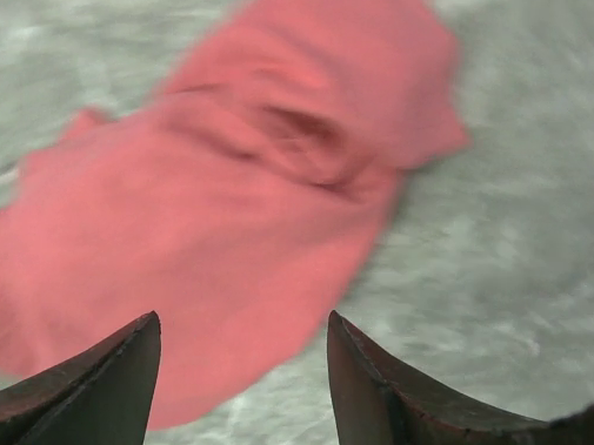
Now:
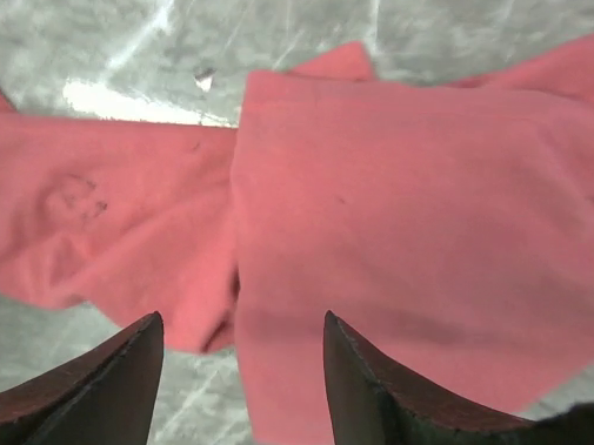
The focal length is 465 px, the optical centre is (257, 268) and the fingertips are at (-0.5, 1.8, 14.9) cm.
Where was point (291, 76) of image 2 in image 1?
[52, 147]
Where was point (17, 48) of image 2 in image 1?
out of view
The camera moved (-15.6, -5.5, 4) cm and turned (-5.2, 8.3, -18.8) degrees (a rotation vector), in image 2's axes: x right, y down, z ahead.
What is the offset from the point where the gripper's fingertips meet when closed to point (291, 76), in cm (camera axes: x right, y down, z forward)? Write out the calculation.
Same point in image 1: (52, 147)
Lens distortion: small
Corrected for the turn = (52, 147) rotated by (5.2, -8.3, 18.8) degrees = (22, 12)
Parallax in x = 22 − 291 = -269 px
Pixels from centre = 22 − 257 = -235 px
Depth = (focal length × move right − pixels from centre × move ahead) / parallax = (465 × (-15.6) − (-235) × 4) / (-269) = (-7254 − (-940)) / (-269) = -6314 / (-269) = 23.5 cm
Right of the camera = (x − centre x) × depth / focal length = (291 − 257) × 23.5 / 465 = 1.7 cm
Down from the camera = (y − centre y) × depth / focal length = (76 − 268) × 23.5 / 465 = -9.7 cm
From the fingertips = (right, down, depth) − fingertips = (1.7, -9.7, 23.5) − (-0.5, 1.8, 14.9) = (2.2, -11.5, 8.6) cm
Between the fingers? no
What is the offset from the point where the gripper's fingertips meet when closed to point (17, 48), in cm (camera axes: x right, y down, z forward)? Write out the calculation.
Same point in image 1: out of view, so can't triangulate
Depth by eye ≈ 26.4 cm
Right of the camera ≈ -13.9 cm
Down from the camera ≈ -12.7 cm
From the fingertips = (right, down, depth) − fingertips = (-13.9, -12.7, 26.4) − (-0.5, 1.8, 14.9) = (-13.4, -14.5, 11.5) cm
Between the fingers? no
